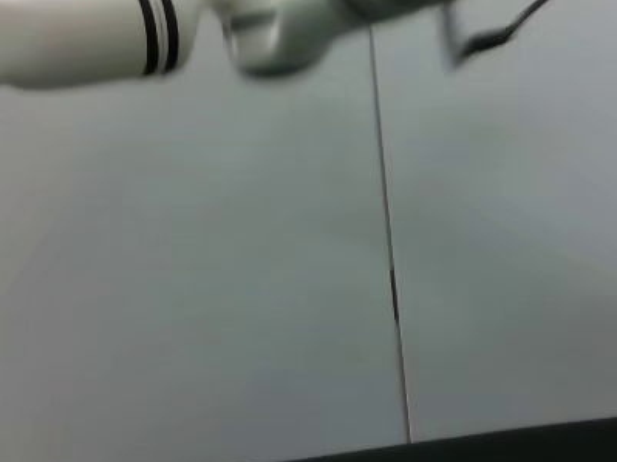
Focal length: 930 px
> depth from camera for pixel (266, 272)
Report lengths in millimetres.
767 millimeters
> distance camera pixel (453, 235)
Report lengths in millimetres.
768 millimeters
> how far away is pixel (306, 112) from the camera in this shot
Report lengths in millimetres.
758 millimeters
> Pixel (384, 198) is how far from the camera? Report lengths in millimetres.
765 millimeters
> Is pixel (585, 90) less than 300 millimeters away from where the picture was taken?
no
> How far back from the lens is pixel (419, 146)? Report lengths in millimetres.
762 millimeters
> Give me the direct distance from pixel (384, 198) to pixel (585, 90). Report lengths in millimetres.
187 millimeters
